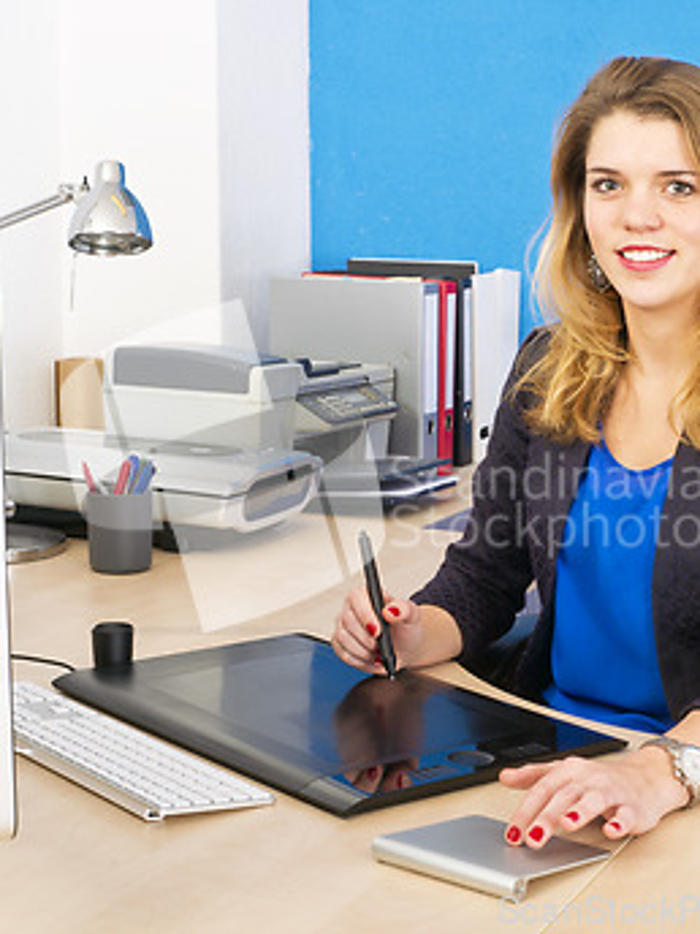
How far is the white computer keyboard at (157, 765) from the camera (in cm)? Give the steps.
Endpoints: (14, 683), (272, 804)
True size ≈ 24.1 cm
Size in pixels = √((272 - 14)² + (804 - 683)²) = 285 px
Focal length ≈ 1570 px
Distance = focal length · true size / size in pixels = 1570 · 24.1 / 285 = 132.8 cm
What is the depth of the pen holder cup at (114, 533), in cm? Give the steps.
Endpoints: (118, 494), (118, 575)
True size ≈ 10.5 cm
Size in pixels = 575 - 494 = 81 px
Distance = focal length · true size / size in pixels = 1570 · 10.5 / 81 = 203.5 cm
